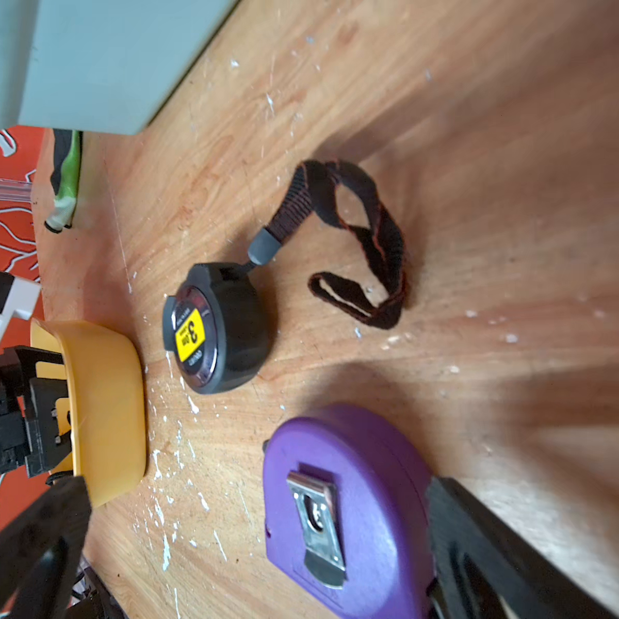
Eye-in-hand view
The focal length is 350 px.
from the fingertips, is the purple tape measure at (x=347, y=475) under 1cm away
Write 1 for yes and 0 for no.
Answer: 0
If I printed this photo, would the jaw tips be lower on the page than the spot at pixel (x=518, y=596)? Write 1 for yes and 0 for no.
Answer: 0
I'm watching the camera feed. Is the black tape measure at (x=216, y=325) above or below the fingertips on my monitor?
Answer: above
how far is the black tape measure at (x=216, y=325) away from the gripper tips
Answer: roughly 7.9cm
